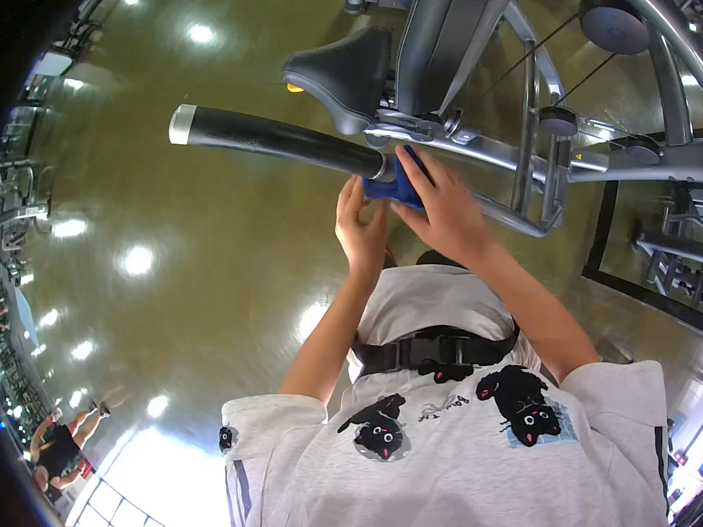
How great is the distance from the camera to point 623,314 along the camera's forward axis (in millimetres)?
1070

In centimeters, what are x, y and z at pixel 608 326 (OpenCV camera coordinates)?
(173.5, 41.3, 117.7)

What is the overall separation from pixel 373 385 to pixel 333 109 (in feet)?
2.041

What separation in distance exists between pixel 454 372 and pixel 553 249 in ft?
4.244

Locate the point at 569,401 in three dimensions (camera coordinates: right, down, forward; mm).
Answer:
(195, 126, 162)

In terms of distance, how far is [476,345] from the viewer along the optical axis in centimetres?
28.6

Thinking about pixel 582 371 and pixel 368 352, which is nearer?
pixel 582 371

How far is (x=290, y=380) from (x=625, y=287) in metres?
1.860

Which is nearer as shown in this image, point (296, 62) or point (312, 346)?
point (312, 346)

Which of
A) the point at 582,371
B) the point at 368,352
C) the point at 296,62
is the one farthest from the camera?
the point at 296,62

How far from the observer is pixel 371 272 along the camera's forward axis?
33.9 cm

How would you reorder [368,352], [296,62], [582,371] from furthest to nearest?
[296,62] > [368,352] > [582,371]

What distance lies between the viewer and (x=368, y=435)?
18.3 centimetres

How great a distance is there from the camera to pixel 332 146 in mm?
272

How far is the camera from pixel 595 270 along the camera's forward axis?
3.452ft

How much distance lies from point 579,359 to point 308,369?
337 millimetres

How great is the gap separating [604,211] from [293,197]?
1.614 meters

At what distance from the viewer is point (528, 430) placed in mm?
139

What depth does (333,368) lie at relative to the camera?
12.80 inches

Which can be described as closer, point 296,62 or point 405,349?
point 405,349

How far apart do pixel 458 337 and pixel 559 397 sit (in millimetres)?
143

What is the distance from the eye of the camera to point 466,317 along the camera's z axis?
299mm

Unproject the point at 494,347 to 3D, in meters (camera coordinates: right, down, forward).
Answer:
(0.170, 0.102, 0.283)
